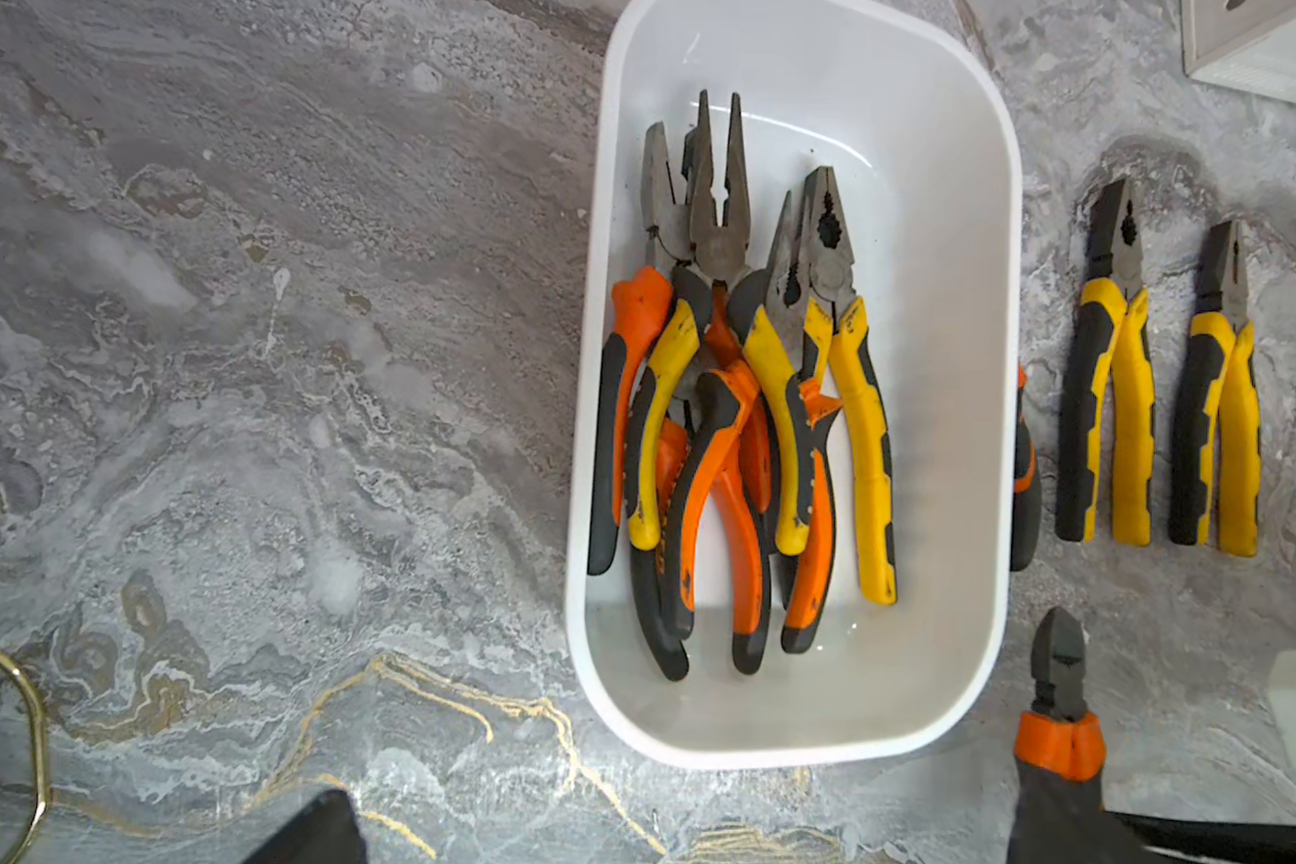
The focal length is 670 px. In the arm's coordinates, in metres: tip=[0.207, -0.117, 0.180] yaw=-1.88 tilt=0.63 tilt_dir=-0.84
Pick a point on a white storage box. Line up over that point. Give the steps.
White storage box: at (871, 97)
Where the gripper would land: (566, 639)
Gap right in the picture ≈ 0.127 m
Gap up in the picture ≈ 0.185 m
Picture right, in the arm's axes = (cos(yaw), sin(yaw)) = (cos(-1.88), sin(-1.88)) = (-0.304, -0.953)
Picture up, in the arm's axes = (-sin(yaw), cos(yaw)) = (0.953, -0.304)
Move = gap right × picture right + gap up × picture up = 0.127 × (-0.304, -0.953) + 0.185 × (0.953, -0.304) = (0.138, -0.177) m
New position = tip + move = (0.207, -0.117) + (0.138, -0.177) = (0.345, -0.294) m
Distance to move = √(0.138² + (-0.177)²) = 0.224 m
Lined up before moving (within 0.02 m)? 0.224 ≥ 0.02, so no
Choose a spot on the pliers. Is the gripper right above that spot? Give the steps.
Pliers: at (1218, 393)
Where the gripper would land: (566, 639)
Gap right in the picture ≈ 0.356 m
Gap up in the picture ≈ 0.081 m
Picture right, in the arm's axes = (cos(yaw), sin(yaw)) = (cos(-1.88), sin(-1.88)) = (-0.304, -0.953)
Picture up, in the arm's axes = (-sin(yaw), cos(yaw)) = (0.953, -0.304)
Move = gap right × picture right + gap up × picture up = 0.356 × (-0.304, -0.953) + 0.081 × (0.953, -0.304) = (-0.031, -0.364) m
New position = tip + move = (0.207, -0.117) + (-0.031, -0.364) = (0.176, -0.481) m
Distance to move = √((-0.031)² + (-0.364)²) = 0.365 m
Lined up (within 0.02 m)? 0.365 ≥ 0.02, so no
